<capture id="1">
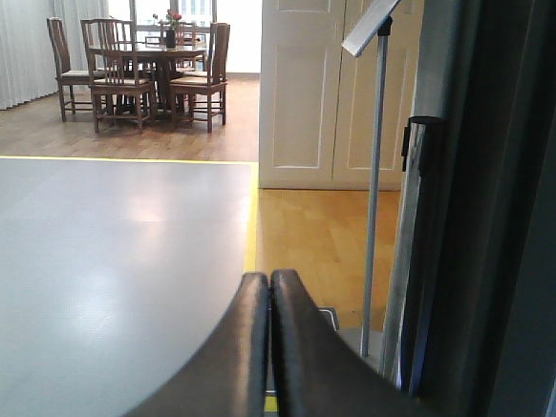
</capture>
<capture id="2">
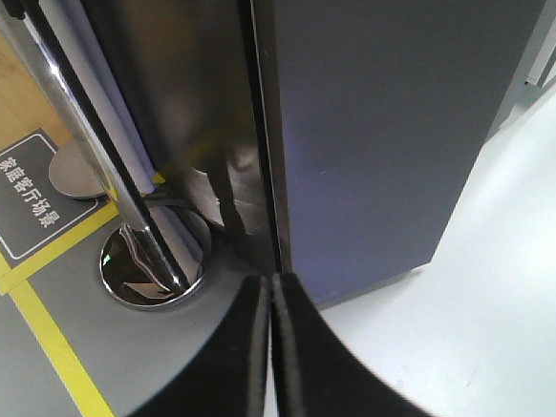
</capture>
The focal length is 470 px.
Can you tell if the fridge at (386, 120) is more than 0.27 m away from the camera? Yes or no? Yes
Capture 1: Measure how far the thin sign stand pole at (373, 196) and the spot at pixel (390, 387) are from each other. About 1.07 m apart.
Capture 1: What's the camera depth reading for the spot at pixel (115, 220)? I'd say 2.29 m.
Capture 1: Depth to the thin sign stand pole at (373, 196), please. I'd say 1.12 m.
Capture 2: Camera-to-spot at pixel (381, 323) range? Looks like 1.12 m.
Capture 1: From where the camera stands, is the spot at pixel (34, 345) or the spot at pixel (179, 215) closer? The spot at pixel (34, 345) is nearer.
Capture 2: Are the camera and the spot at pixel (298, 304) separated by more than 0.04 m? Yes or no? Yes
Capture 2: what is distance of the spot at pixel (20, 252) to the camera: Estimated at 1.27 m.
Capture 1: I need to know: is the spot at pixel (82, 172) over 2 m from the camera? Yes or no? Yes
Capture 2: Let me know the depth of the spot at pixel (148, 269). I'd say 1.20 m.
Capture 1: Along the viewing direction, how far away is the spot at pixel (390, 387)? Roughly 0.07 m from the viewpoint.
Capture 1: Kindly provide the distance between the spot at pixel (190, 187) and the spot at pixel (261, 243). That's roughly 0.78 m.
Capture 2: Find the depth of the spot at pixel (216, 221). Approximately 1.21 m.
